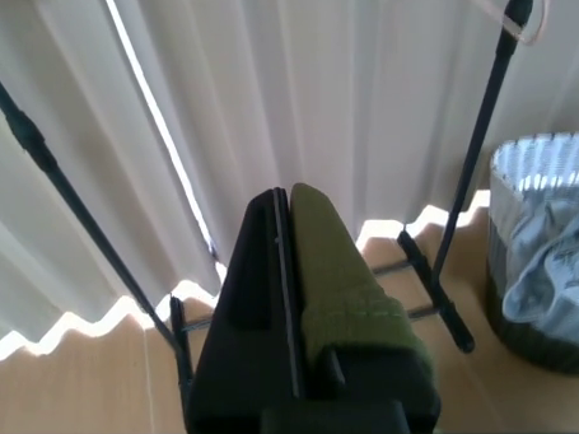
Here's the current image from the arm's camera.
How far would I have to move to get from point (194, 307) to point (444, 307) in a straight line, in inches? Around 28.4 in, point to point.
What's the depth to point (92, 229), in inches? I'd estimate 26.8 in.
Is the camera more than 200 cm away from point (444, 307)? No
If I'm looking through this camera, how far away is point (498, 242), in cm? Looks like 97.1 cm.
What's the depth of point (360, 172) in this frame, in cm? The camera is 107.9 cm from point (360, 172).
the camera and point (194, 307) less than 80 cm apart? No
